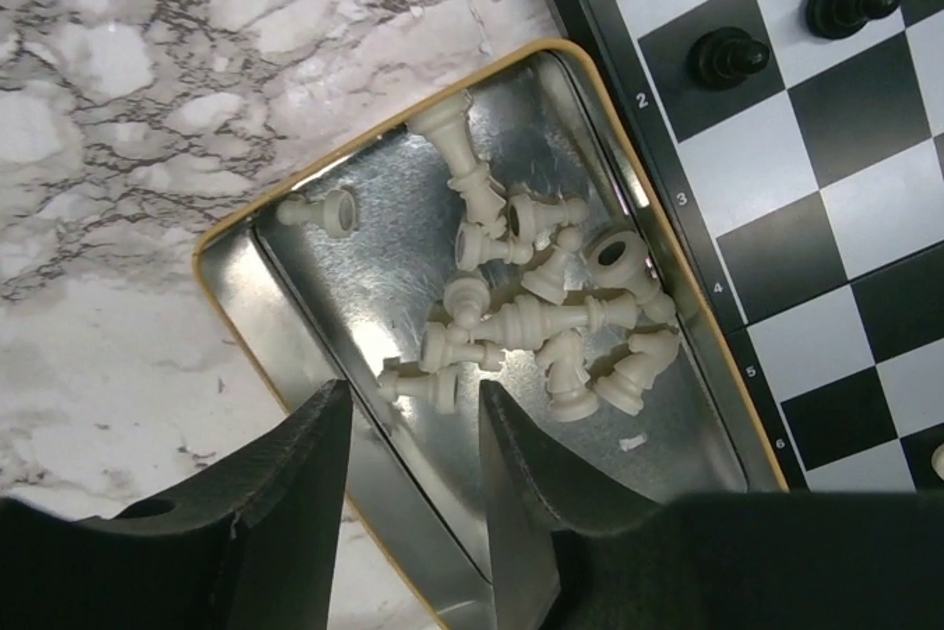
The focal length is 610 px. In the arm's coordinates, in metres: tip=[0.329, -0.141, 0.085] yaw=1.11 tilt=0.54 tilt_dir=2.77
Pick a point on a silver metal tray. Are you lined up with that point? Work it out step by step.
Silver metal tray: at (327, 301)
Going straight down, the gripper lands at: (430, 309)
Gap right in the image ~ -0.036 m
Gap up in the image ~ 0.002 m
Image right, in the arm's axes = (cos(yaw), sin(yaw)) = (cos(1.11), sin(1.11)) = (0.445, 0.896)
Image up, in the arm's axes = (-sin(yaw), cos(yaw)) = (-0.896, 0.445)
Move = gap right * image right + gap up * image up = -0.036 * (0.445, 0.896) + 0.002 * (-0.896, 0.445) = (-0.018, -0.031) m
New position = tip + move = (0.329, -0.141) + (-0.018, -0.031) = (0.311, -0.172) m
Length of the move = sqrt((-0.018)**2 + (-0.031)**2) = 0.036 m
Lined up (within 0.02 m)? 0.036 >= 0.02, so no
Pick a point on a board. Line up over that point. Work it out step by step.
Board: at (838, 169)
Going straight down, the gripper lands at: (430, 309)
Gap right in the image ~ 0.120 m
Gap up in the image ~ 0.051 m
Image right, in the arm's axes = (cos(yaw), sin(yaw)) = (cos(1.11), sin(1.11)) = (0.445, 0.896)
Image up, in the arm's axes = (-sin(yaw), cos(yaw)) = (-0.896, 0.445)
Move = gap right * image right + gap up * image up = 0.120 * (0.445, 0.896) + 0.051 * (-0.896, 0.445) = (0.008, 0.130) m
New position = tip + move = (0.329, -0.141) + (0.008, 0.130) = (0.337, -0.011) m
Length of the move = sqrt(0.008**2 + 0.130**2) = 0.130 m
Lined up before moving (within 0.02 m)? 0.130 >= 0.02, so no
